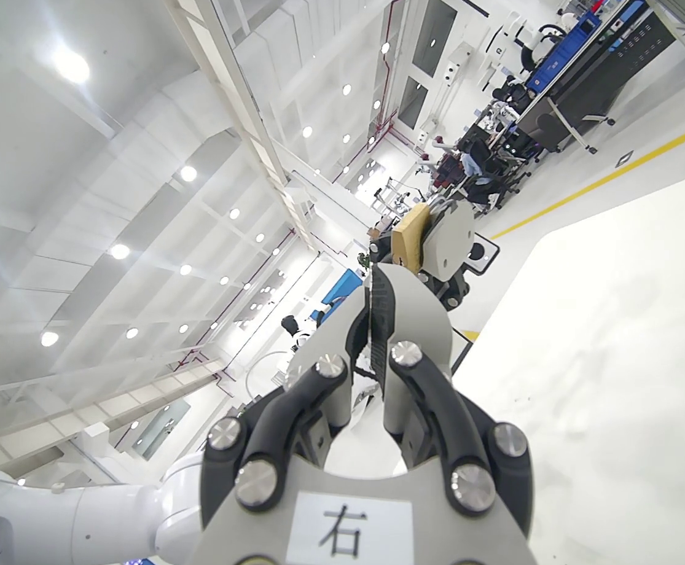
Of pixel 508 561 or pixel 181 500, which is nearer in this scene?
pixel 508 561

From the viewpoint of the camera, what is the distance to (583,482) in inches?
9.21

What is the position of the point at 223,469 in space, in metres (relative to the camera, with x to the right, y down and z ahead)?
(-0.030, 0.047, 0.072)

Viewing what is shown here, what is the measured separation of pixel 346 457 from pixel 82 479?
187.65 inches

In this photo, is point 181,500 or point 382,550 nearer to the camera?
point 382,550

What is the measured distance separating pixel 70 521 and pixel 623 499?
1.987 ft

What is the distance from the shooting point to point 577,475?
244 millimetres

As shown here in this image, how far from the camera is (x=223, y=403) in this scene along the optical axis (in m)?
7.00

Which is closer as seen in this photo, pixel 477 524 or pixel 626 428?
pixel 477 524

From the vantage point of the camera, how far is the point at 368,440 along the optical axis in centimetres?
292.1

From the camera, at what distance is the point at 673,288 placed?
0.26m

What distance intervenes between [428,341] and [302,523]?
6.5 cm

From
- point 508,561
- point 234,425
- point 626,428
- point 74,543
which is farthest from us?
point 74,543

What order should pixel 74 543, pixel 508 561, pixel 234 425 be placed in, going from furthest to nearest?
pixel 74 543 → pixel 234 425 → pixel 508 561

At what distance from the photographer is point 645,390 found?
0.23 m

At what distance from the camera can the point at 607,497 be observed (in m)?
0.21

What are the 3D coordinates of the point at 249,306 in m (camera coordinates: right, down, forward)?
(-2.307, 0.572, 7.385)

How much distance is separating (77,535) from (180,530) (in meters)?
0.14

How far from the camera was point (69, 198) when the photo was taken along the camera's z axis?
3.18m

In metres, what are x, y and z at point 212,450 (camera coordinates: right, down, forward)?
(-0.034, 0.044, 0.075)

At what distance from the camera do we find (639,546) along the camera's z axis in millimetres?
165

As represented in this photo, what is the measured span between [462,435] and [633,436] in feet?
0.90
